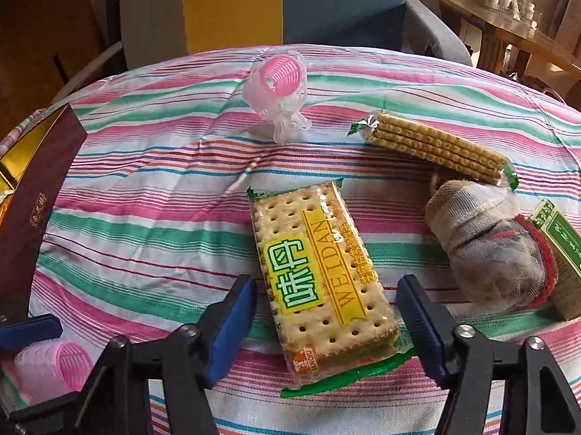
the cracker pack at (323,284) width estimate (cm) = 4.6
camera-to-cracker pack at (323,284) distance (cm) = 10.4
measured depth of the striped cloth at (158,234) (cm) = 13.7
